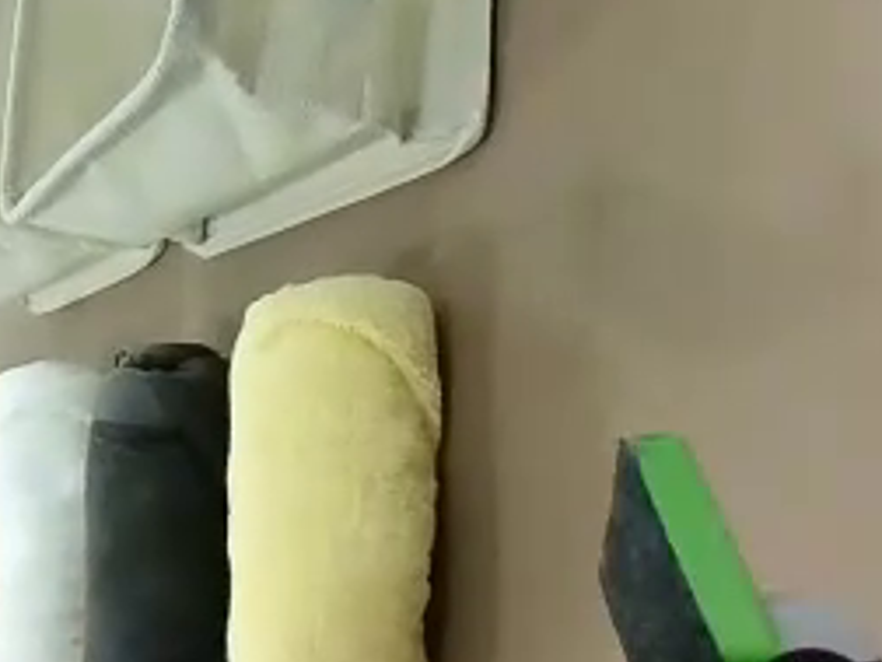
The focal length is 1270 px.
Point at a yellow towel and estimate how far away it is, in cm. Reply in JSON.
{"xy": [334, 369], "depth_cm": 44.3}
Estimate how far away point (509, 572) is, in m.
0.425
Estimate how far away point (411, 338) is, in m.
0.460
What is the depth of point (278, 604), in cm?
43.2
